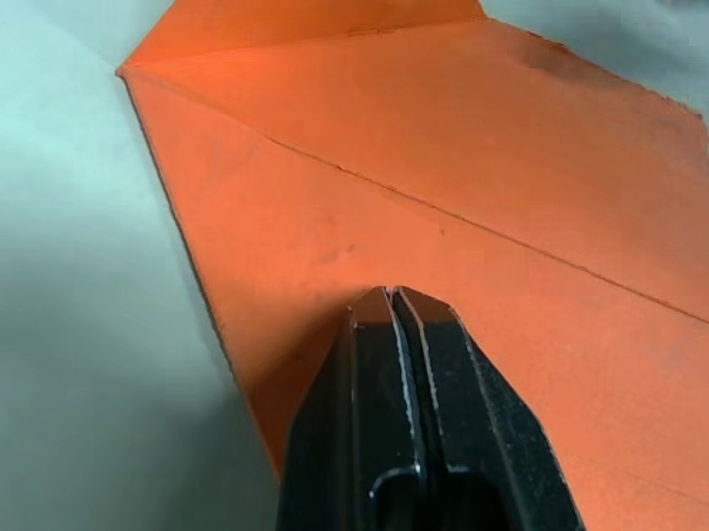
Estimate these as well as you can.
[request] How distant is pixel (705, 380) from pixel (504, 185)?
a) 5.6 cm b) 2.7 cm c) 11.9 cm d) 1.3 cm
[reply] a
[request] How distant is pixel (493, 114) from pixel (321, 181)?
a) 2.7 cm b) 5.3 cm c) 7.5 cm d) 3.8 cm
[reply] b
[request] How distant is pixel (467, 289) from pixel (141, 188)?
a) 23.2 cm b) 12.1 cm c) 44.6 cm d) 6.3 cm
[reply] d
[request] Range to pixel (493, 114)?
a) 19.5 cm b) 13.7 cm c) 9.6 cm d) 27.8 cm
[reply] b
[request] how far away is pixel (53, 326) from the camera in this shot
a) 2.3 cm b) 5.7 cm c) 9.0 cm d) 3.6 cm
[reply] c
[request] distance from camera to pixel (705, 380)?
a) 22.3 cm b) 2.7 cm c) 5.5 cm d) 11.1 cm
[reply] d
